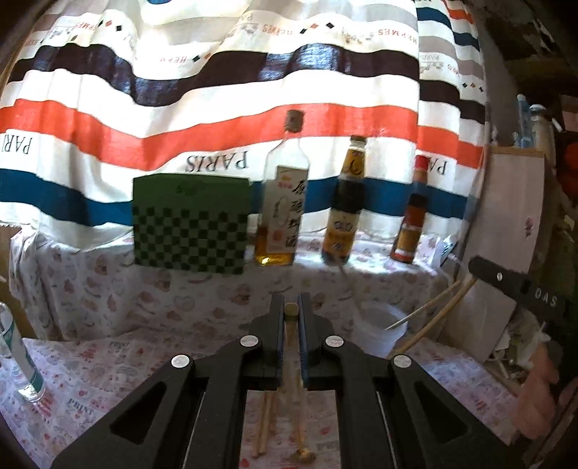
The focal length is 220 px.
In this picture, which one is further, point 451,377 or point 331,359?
point 451,377

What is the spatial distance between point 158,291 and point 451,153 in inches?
25.51

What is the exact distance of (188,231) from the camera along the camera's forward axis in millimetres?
283

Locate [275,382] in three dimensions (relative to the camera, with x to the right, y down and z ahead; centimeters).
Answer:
(-0.4, 4.8, 6.4)

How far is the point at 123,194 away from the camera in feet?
0.994

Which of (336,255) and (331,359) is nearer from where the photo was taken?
(331,359)

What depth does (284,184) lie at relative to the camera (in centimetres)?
32.6

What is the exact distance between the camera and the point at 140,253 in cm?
27.7

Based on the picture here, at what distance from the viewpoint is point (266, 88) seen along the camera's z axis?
0.330 m

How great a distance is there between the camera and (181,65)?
288mm

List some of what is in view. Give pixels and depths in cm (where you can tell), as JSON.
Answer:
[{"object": "white plastic cup", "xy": [379, 330], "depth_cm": 29.4}, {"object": "wooden utensil handle", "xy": [291, 311]}, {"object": "green checkered box", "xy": [190, 222], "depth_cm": 27.9}, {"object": "clear spray bottle", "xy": [16, 357]}, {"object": "white board", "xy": [513, 231]}]

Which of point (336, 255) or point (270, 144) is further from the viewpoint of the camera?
point (336, 255)

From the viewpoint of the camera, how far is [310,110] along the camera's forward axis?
33.3cm

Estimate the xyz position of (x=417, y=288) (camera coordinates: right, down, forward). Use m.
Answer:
(0.298, 0.110, 0.442)

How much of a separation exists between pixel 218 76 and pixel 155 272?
33.0cm

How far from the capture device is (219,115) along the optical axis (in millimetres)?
319

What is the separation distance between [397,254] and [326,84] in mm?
390

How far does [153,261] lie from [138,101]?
0.302 m
